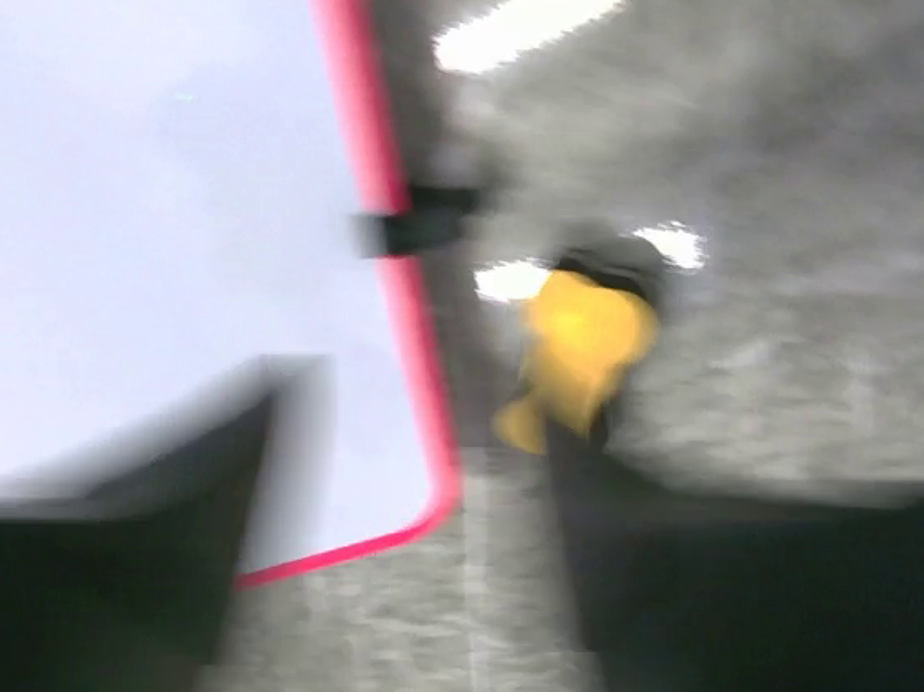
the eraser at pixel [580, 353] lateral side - Right
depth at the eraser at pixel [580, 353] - 192 mm
